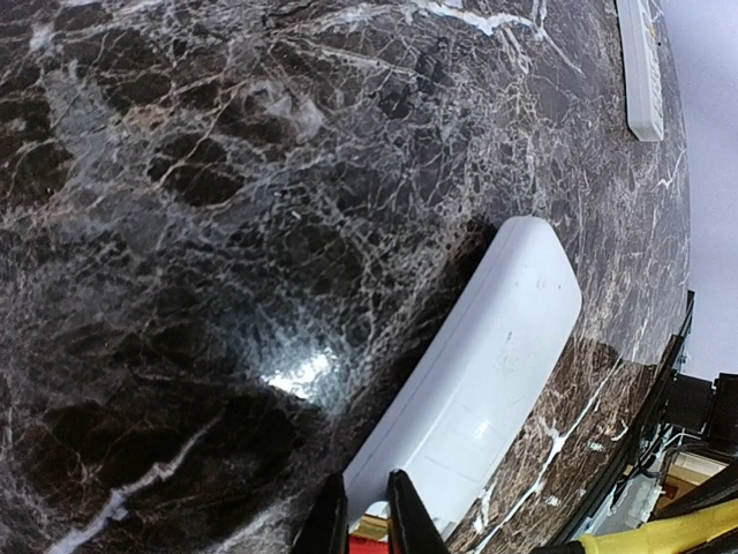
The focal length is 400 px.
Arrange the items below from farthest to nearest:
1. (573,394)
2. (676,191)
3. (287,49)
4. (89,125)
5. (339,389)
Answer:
1. (676,191)
2. (573,394)
3. (339,389)
4. (287,49)
5. (89,125)

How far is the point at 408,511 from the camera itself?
0.233ft

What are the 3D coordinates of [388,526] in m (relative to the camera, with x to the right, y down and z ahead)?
(0.008, 0.067, 0.092)

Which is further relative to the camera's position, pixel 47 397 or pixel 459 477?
pixel 459 477

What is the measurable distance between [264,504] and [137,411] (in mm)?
44

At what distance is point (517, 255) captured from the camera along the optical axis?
0.109m

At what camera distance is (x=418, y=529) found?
0.065 metres

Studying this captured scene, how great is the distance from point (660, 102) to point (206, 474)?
324 millimetres

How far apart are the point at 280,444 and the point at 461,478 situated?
0.057m

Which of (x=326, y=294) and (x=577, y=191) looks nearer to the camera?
(x=326, y=294)

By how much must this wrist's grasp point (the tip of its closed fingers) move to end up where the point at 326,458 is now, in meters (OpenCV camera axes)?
(-0.012, -0.003, 0.011)

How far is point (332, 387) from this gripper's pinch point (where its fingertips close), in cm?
2.9

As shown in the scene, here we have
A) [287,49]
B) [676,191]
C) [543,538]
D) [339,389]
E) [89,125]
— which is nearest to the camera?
[89,125]

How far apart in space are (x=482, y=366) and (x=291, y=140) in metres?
0.077

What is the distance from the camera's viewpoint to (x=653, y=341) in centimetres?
30.6

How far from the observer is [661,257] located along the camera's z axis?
0.945 feet

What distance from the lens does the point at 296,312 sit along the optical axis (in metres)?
0.092

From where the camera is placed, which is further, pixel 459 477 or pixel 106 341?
pixel 459 477

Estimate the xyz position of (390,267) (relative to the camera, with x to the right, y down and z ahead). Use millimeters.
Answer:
(8, -3, 107)

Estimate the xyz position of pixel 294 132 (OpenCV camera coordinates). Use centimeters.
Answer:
(-1.5, -3.3, 8.6)

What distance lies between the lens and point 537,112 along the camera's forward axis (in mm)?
141

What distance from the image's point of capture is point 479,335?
4.07 inches

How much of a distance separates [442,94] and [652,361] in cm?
37.2

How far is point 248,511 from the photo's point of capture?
0.298 ft

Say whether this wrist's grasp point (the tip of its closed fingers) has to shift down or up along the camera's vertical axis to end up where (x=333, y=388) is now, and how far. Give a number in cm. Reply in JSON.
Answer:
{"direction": "up", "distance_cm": 2.5}

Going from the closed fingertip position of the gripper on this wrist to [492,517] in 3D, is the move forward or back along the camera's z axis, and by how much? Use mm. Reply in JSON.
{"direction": "forward", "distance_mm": 74}

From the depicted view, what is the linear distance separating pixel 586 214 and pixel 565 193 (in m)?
0.027
